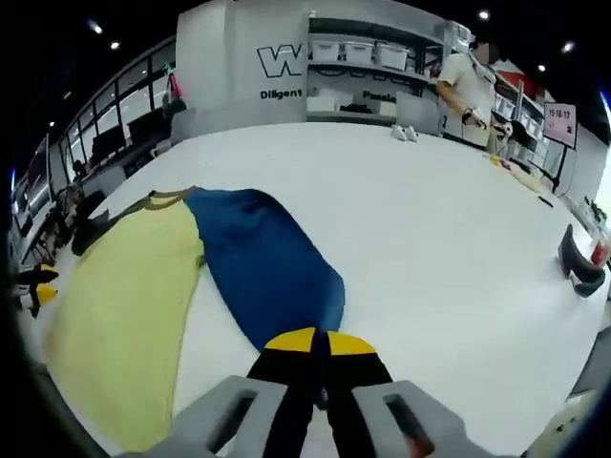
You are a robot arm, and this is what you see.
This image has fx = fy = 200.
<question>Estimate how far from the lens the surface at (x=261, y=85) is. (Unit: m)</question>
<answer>1.898</answer>
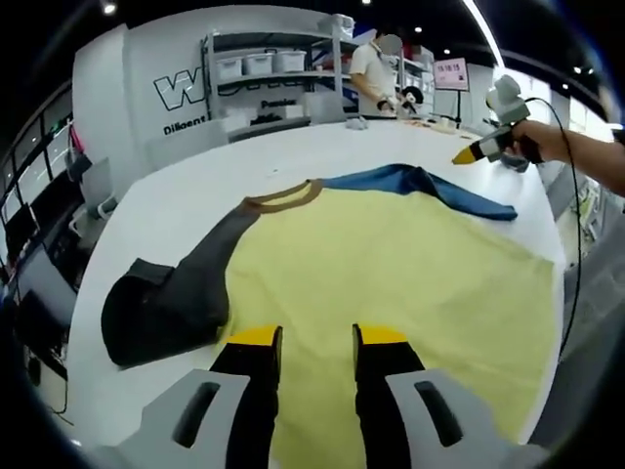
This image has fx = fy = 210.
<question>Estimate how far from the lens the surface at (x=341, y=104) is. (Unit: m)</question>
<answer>2.103</answer>
